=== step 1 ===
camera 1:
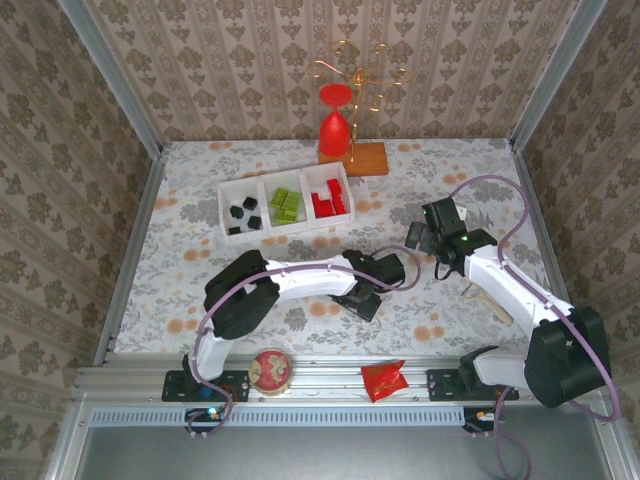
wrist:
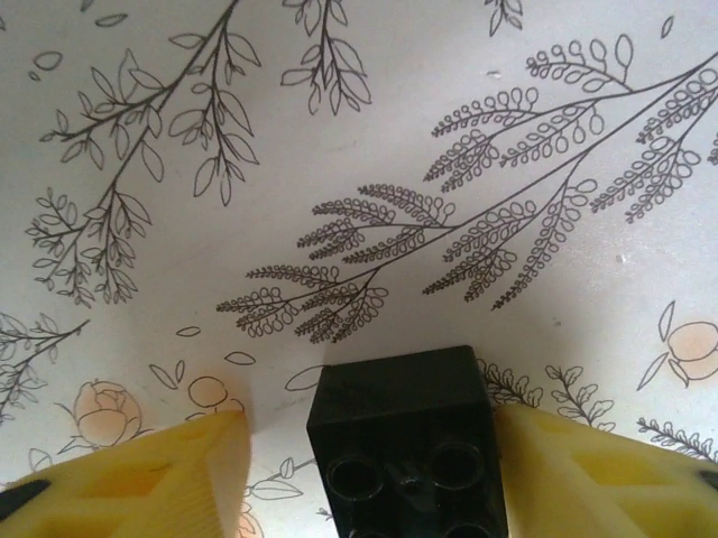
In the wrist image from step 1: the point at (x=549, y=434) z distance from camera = 7.6 cm
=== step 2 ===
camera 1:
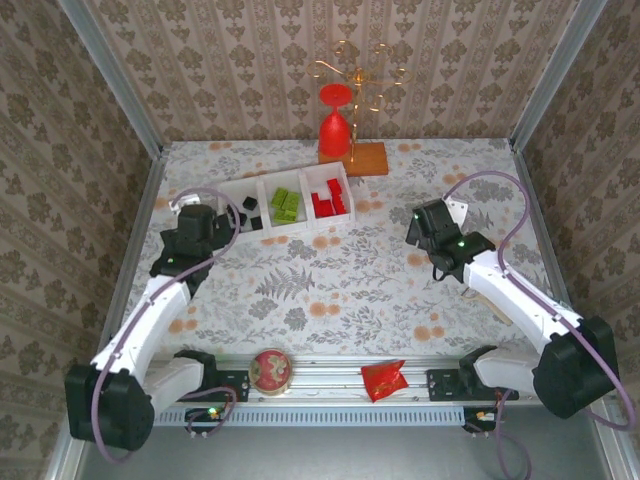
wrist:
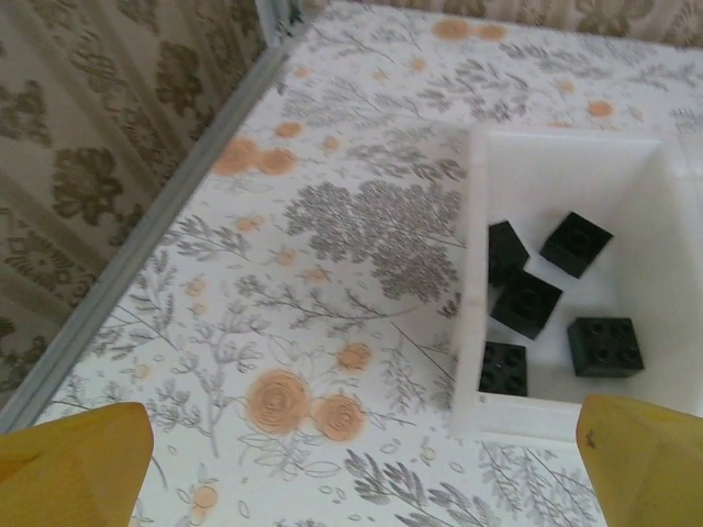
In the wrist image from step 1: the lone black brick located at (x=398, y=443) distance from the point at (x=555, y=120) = 6.1 cm
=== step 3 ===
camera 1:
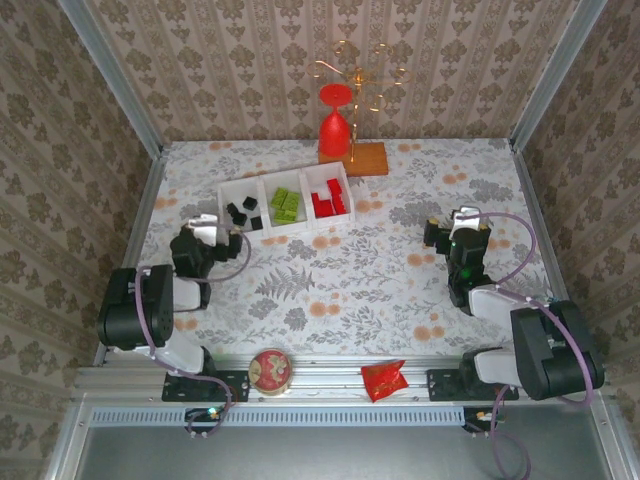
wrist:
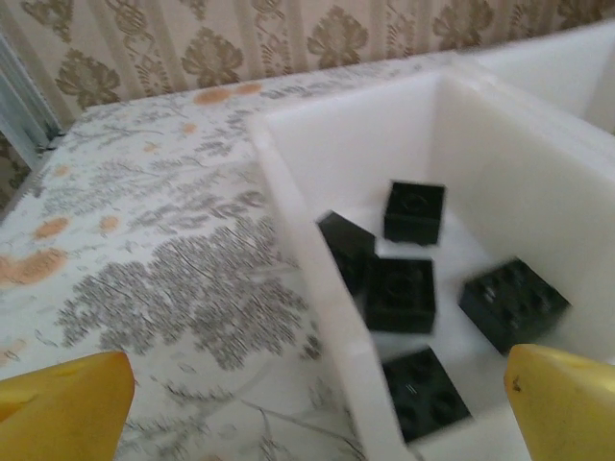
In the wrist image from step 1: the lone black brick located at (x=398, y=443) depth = 7.4 cm
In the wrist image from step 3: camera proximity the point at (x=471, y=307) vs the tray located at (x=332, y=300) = the tray located at (x=332, y=300)
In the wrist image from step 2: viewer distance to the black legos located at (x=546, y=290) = 26.6 cm
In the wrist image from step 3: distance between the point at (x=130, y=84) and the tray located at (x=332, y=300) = 42.3 cm
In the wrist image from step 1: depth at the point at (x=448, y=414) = 7.2 cm
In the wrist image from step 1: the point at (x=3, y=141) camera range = 8.1 cm
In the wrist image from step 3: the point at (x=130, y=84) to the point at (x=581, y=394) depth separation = 35.4 cm
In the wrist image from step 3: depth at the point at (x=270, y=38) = 40.6 cm
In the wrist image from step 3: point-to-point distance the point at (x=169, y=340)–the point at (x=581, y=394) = 17.9 cm
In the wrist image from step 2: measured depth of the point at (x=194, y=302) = 31.0 cm
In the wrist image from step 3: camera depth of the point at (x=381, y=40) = 42.0 cm
